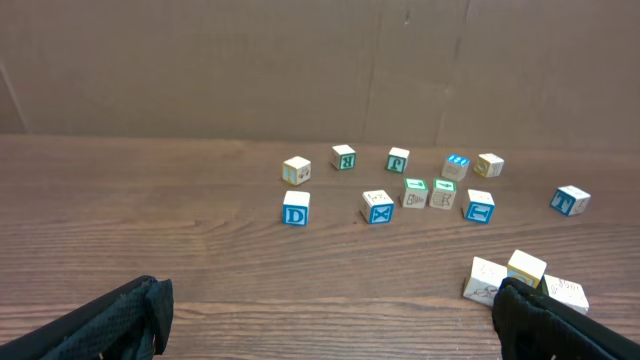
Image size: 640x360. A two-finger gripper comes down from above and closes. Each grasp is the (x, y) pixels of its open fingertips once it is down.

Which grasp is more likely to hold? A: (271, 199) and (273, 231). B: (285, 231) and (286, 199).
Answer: B

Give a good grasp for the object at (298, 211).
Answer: [[276, 212], [317, 216]]

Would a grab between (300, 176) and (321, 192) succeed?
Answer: No

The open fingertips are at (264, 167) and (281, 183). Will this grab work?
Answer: No

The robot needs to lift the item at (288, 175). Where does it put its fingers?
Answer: [[281, 184], [314, 170]]

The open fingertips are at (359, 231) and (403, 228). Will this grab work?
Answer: No

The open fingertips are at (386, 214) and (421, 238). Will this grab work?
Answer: No

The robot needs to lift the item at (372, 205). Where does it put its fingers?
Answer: [[351, 218], [398, 208]]

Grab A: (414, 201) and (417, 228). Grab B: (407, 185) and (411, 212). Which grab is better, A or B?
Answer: B

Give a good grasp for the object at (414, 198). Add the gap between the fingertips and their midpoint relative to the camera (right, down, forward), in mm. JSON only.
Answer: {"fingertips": [[392, 186], [434, 213]], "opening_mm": 78, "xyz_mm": [126, 25, 451]}

